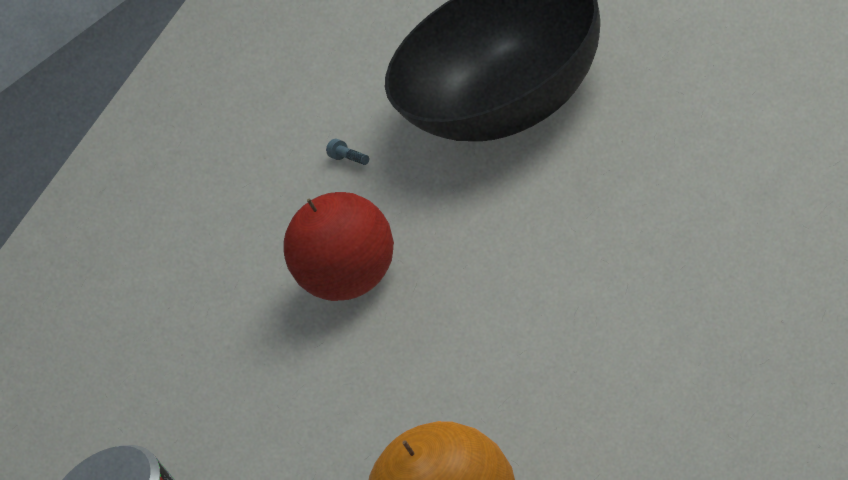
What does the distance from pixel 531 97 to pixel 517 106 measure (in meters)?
0.011

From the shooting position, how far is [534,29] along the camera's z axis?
3.988 feet

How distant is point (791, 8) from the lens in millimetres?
1126

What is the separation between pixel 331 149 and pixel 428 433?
15.82 inches

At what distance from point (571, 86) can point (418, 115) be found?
125mm

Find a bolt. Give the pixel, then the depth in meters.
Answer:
(343, 151), 1.219 meters

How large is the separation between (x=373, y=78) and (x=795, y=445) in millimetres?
557

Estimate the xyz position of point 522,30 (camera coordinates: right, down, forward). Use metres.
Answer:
(0.074, -0.158, 1.221)

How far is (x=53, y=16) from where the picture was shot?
3.319m

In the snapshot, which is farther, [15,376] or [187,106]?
[187,106]

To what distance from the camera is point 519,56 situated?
1.219 m

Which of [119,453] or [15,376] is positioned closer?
[119,453]

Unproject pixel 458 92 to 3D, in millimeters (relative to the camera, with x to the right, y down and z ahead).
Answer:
(26, -110, 1214)

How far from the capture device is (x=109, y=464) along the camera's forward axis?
103.2 centimetres

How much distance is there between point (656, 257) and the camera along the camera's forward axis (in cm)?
100.3

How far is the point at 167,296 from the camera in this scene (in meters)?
1.202

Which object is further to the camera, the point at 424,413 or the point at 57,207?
the point at 57,207

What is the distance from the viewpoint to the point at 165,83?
1.443m
